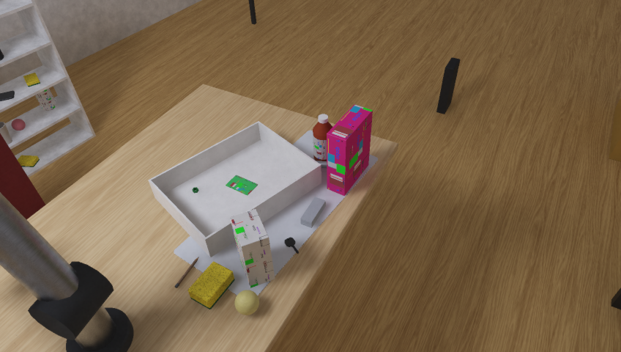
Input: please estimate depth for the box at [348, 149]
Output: Approximately 123 centimeters.
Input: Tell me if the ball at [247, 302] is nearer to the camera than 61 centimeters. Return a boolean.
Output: False
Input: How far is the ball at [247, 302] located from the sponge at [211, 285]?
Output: Approximately 11 centimeters.
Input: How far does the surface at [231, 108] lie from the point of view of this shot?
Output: Approximately 168 centimeters.
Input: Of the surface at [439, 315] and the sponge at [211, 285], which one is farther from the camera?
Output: The surface at [439, 315].
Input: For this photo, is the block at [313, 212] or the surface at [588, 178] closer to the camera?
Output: The block at [313, 212].
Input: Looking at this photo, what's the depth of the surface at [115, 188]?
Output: Approximately 139 centimeters.
